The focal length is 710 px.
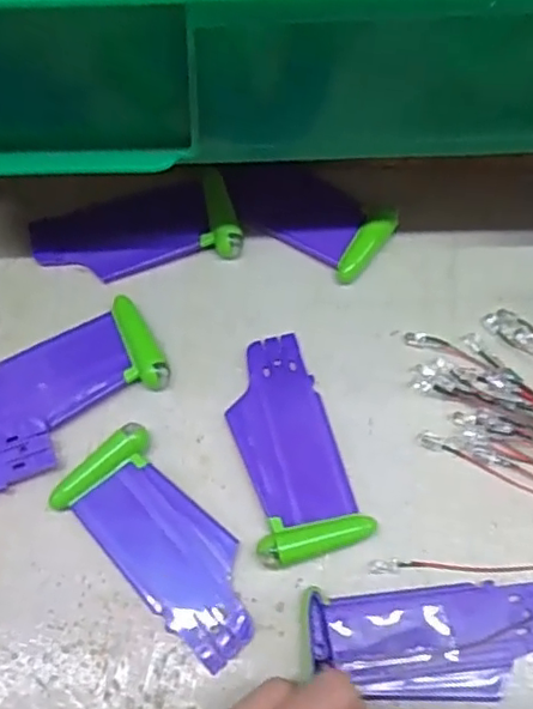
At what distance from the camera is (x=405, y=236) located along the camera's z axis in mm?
323

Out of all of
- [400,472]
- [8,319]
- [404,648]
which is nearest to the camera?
[404,648]

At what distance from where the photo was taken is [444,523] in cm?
26.9

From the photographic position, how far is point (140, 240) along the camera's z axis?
321 mm

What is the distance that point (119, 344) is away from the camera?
0.957 ft

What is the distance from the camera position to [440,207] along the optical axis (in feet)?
1.125

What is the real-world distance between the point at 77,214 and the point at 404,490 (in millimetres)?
187

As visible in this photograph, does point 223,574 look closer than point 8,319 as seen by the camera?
Yes

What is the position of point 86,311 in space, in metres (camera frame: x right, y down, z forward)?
(-0.077, -0.018, 0.304)

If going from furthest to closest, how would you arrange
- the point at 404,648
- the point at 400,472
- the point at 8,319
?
1. the point at 8,319
2. the point at 400,472
3. the point at 404,648

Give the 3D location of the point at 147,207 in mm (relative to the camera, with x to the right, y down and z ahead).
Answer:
(-53, -66, 321)

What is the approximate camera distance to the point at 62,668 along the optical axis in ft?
0.804

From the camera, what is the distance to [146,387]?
289 mm

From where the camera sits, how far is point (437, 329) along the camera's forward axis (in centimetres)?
30.1

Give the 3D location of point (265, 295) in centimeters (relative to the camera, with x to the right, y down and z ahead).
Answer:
(-0.1, -2.6, 31.1)

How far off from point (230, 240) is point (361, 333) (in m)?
0.070

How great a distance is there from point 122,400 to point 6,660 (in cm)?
10.5

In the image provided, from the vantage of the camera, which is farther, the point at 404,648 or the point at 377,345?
the point at 377,345

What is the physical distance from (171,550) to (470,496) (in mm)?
116

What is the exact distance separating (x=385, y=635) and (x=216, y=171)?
0.209 meters

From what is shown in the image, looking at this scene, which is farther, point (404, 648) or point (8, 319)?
point (8, 319)

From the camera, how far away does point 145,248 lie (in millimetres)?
320

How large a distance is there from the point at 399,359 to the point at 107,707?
172mm
